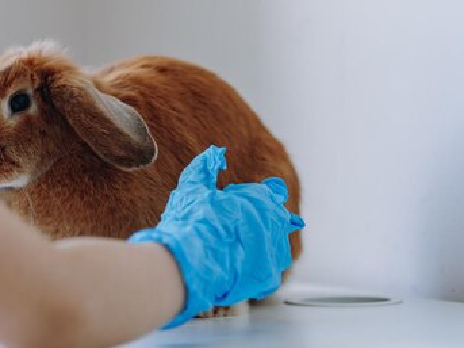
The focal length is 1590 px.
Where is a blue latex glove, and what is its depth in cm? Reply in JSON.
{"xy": [225, 236], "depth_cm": 110.6}
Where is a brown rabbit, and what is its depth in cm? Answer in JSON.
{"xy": [107, 140], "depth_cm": 133.2}
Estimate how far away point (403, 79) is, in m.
1.516
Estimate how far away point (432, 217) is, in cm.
148.7
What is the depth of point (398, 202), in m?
1.527
